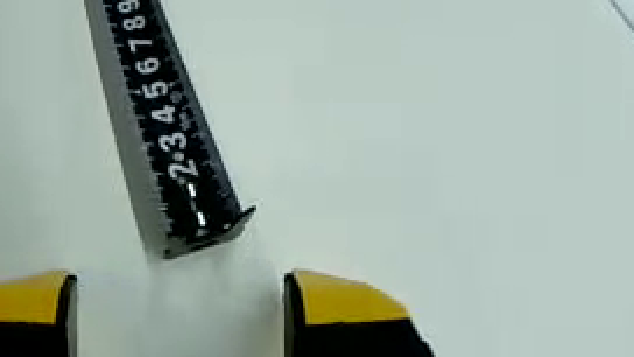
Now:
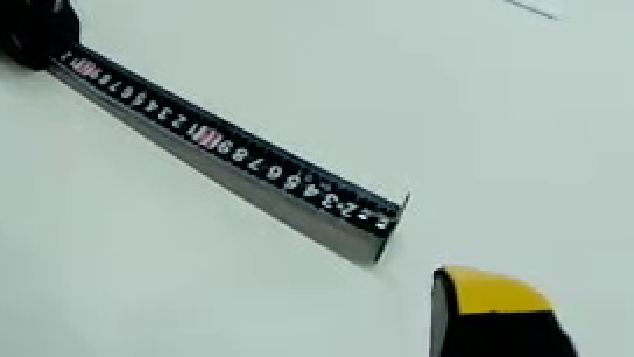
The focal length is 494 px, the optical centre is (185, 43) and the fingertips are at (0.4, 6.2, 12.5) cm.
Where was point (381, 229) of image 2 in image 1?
[199, 226]
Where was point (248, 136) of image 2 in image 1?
[157, 7]
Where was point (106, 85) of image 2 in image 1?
out of view
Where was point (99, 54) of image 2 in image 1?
out of view
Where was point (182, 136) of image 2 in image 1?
out of view
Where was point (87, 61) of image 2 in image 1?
out of view
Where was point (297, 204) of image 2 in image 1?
[132, 121]
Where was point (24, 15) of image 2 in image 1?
out of view
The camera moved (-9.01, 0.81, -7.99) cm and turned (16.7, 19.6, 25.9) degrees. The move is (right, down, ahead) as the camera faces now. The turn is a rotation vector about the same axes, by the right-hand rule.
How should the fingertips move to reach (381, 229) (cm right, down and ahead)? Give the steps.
In image 1: (199, 226)
Lens distortion: too large to triangulate
Estimated depth ≈ 18.4 cm
Right of the camera ≈ 8.2 cm
Down from the camera ≈ 7.8 cm
From the fingertips = (right, down, depth) − fingertips = (8.2, 7.8, 18.4) − (0.4, 6.2, 12.5) = (7.8, 1.6, 5.9) cm
Between the fingers? no
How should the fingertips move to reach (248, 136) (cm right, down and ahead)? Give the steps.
In image 1: (157, 7)
Lens distortion: small
Corrected for the turn = (157, 7) rotated by (-16.7, -19.6, -25.9) degrees = (-1, 212)
Parallax in x = -1 − 248 = -249 px
Pixels from centre = -1 − 185 = -186 px
Depth = (focal length × move right − pixels from centre × move ahead) ÷ parallax = (494 × (-9.01) − (-186) × (-7.99)) ÷ (-249) = (-4450.94 − 1486.14) ÷ (-249) = -5937.08 ÷ (-249) = 23.8 cm
Right of the camera = (x − centre x) × depth ÷ focal length = (248 − 185) × 23.8 ÷ 494 = 3.0 cm
Down from the camera = (y − centre y) × depth ÷ focal length = (136 − 43) × 23.8 ÷ 494 = 4.5 cm
From the fingertips = (right, down, depth) − fingertips = (3.0, 4.5, 23.8) − (0.4, 6.2, 12.5) = (2.6, -1.7, 11.3) cm
Between the fingers? no
